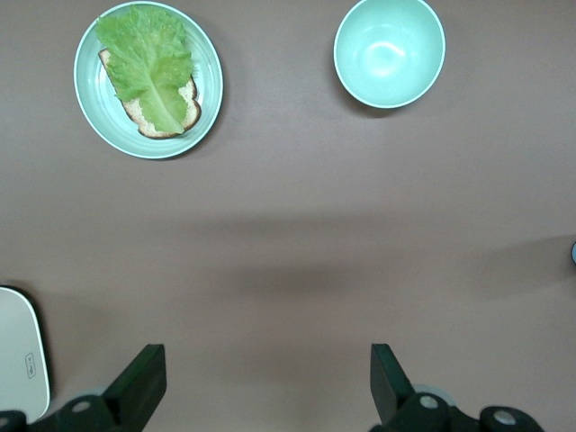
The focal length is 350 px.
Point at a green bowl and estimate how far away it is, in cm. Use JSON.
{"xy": [391, 42], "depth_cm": 45.5}
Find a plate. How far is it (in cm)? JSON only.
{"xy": [103, 110], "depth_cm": 48.1}
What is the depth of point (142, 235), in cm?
52.7
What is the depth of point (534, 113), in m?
0.483
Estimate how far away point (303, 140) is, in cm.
49.6
